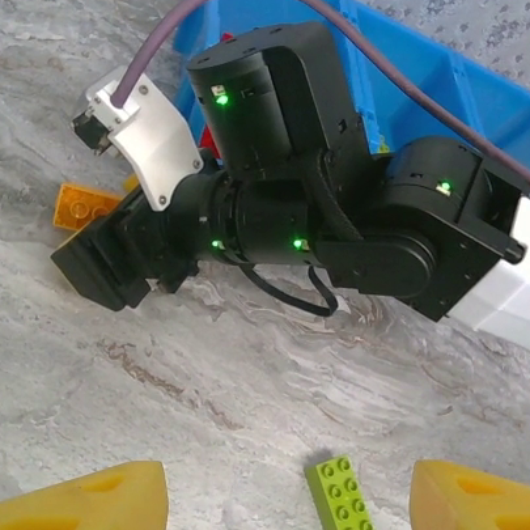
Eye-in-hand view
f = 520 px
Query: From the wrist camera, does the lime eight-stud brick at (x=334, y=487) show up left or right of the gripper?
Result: right
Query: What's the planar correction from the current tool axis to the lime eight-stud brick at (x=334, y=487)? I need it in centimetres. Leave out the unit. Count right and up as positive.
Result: (3.6, -22.5)
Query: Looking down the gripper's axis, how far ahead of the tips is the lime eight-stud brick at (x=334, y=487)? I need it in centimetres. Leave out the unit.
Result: 21.7
